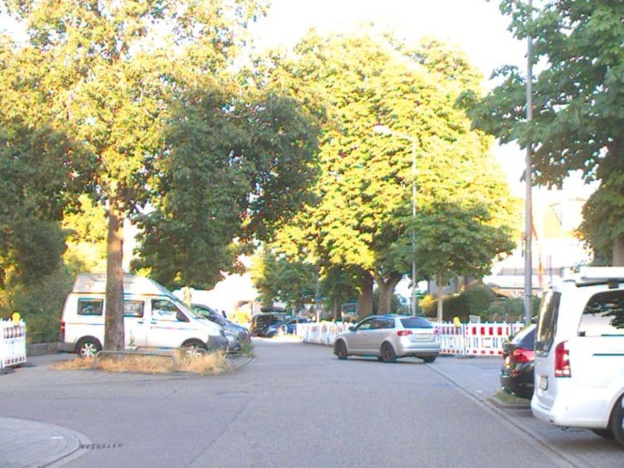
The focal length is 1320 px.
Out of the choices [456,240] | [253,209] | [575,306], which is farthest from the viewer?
[456,240]

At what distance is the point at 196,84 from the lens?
3333cm

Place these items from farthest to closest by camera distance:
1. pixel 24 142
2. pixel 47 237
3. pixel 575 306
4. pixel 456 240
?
pixel 456 240 > pixel 47 237 > pixel 24 142 > pixel 575 306

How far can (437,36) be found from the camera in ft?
231

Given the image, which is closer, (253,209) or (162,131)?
(162,131)

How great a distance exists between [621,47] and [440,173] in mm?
34274

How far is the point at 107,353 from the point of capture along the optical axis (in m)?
34.8

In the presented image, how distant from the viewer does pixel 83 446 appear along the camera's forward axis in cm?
1622

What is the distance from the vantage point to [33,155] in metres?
32.0

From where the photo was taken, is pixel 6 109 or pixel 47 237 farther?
pixel 47 237

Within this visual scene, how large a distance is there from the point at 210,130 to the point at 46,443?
2163cm

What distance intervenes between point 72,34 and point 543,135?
1532 cm

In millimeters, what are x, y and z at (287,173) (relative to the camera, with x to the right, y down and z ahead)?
(-683, -1659, 37925)

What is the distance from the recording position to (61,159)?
37936mm

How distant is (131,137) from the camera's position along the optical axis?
32.1 m

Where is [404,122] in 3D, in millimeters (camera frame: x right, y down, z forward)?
(4524, -5171, 64650)

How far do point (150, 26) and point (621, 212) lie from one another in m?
19.3

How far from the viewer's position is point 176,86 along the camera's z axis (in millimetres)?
34311

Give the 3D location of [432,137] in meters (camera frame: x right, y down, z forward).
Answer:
(4.98, -3.80, 54.88)

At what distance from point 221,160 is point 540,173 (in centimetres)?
1042

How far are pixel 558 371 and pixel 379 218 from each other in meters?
52.2

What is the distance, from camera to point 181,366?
33981mm

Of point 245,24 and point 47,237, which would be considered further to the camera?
point 47,237
